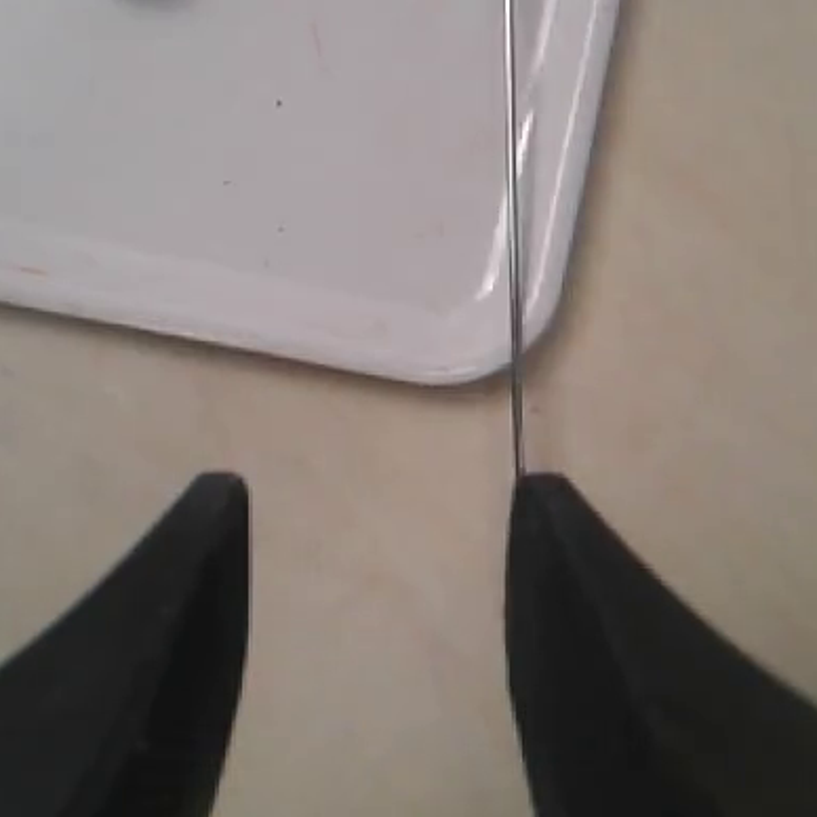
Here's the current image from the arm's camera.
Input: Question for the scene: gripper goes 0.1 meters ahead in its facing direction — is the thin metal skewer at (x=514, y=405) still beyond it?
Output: Yes
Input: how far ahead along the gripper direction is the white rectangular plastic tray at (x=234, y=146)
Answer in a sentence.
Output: It's 0.145 meters.
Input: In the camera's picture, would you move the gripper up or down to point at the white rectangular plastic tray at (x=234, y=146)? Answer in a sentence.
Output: The answer is up.
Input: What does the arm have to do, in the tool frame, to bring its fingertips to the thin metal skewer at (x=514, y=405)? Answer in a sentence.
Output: Move the gripper 0.034 meters to the right, 0.050 meters down and 0.129 meters forward.
